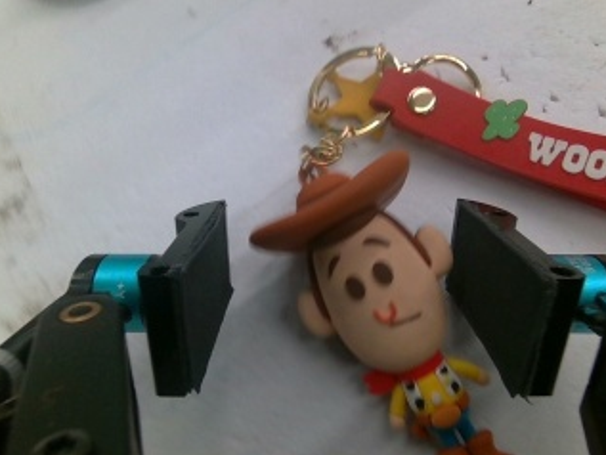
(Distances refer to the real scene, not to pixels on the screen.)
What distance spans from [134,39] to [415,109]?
0.113 metres

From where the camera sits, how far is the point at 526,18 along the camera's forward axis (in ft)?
0.468

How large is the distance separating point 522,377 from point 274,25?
5.50 inches

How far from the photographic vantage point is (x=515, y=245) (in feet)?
0.236

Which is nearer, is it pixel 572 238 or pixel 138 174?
pixel 572 238

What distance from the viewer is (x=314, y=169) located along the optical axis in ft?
0.413

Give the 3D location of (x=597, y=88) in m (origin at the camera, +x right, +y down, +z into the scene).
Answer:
(0.092, -0.043, 0.128)

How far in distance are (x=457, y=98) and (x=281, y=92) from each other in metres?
0.057

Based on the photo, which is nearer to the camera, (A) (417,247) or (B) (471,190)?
(A) (417,247)

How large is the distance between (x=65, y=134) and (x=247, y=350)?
0.100 metres

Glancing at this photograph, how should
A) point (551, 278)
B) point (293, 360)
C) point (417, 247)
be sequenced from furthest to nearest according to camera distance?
point (293, 360), point (417, 247), point (551, 278)

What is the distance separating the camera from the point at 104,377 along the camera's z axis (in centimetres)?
5.1

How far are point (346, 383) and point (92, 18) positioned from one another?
0.169 meters

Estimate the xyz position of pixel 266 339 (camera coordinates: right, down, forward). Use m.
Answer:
(-0.009, 0.029, 0.107)

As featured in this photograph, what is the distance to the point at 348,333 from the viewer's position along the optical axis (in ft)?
0.263

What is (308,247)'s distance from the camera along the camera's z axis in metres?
0.087

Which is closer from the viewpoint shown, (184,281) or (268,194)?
(184,281)

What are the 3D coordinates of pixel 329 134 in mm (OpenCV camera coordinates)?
(8, -29, 130)

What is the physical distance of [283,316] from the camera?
0.357ft

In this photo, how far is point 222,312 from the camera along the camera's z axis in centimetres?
9.9

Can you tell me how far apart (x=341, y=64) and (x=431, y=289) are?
0.093 meters

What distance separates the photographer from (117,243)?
0.402 feet

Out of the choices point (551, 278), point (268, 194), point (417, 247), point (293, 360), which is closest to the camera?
point (551, 278)
